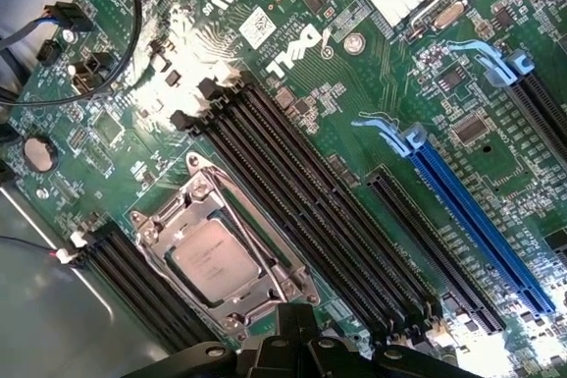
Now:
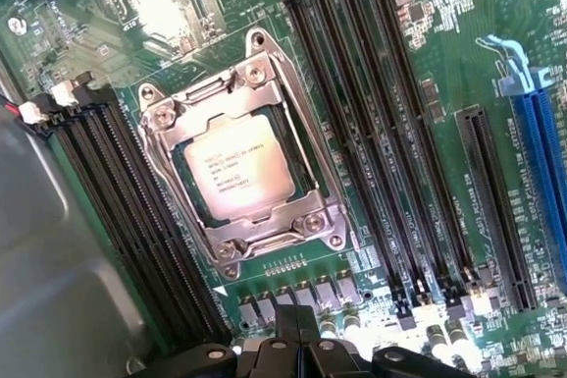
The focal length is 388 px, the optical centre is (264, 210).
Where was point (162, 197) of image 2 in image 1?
[172, 290]
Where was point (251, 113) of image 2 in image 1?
[207, 218]
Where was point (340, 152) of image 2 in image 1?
[284, 231]
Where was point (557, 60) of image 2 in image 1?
[436, 111]
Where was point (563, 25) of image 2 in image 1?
[427, 81]
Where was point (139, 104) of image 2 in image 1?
[134, 226]
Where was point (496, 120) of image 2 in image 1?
[404, 172]
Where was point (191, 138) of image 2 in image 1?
[173, 246]
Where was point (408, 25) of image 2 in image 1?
[299, 117]
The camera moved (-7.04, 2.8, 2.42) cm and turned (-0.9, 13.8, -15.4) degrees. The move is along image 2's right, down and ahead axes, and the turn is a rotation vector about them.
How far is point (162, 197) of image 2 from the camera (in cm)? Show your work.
Match in image 1: (172, 290)
Lens distortion: small
Without the rotation = (172, 290) rotated by (0.9, -13.8, 15.4) degrees = (47, 248)
Shift in x = 47 - 162 = -115 px
Pixels from centre = 47 - 264 = -217 px
Depth = (focal length · move right - pixels from centre · move ahead) / shift = (388 · (-7.04) - (-217) · 2.42) / (-115) = (-2731.52 - (-525.14)) / (-115) = -2206.38 / (-115) = 19.2 cm
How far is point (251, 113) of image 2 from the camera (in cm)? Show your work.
Match in image 1: (207, 218)
Lens distortion: small
Without the rotation = (207, 218) rotated by (0.9, -13.8, 15.4) degrees = (108, 183)
Shift in x = 108 - 251 = -143 px
Pixels from centre = 108 - 264 = -156 px
Depth = (focal length · move right - pixels from centre · move ahead) / shift = (388 · (-7.04) - (-156) · 2.42) / (-143) = (-2731.52 - (-377.52)) / (-143) = -2354 / (-143) = 16.5 cm
